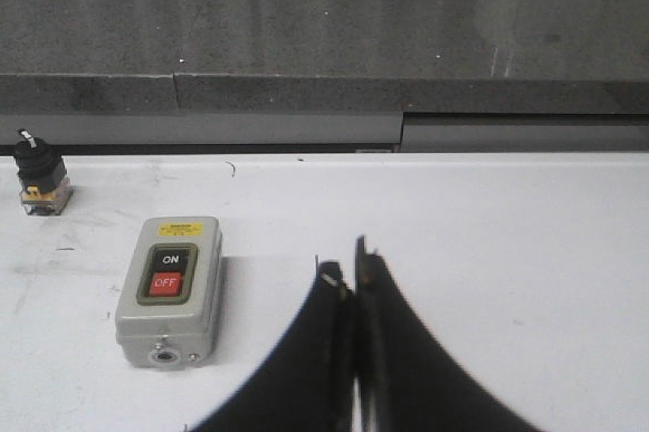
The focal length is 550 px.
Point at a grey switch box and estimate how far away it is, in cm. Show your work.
Pixel: (169, 304)
Edges: (165, 367), (173, 218)
Size in the image = sqrt((173 - 165)^2 + (367 - 218)^2) = 149 px
Actual size: about 10.4 cm
Distance = focal length * actual size / size in the image = 550 * 10.4 / 149 = 38.4 cm
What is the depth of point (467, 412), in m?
0.063
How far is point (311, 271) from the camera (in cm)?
44.9
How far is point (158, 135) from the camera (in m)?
0.566
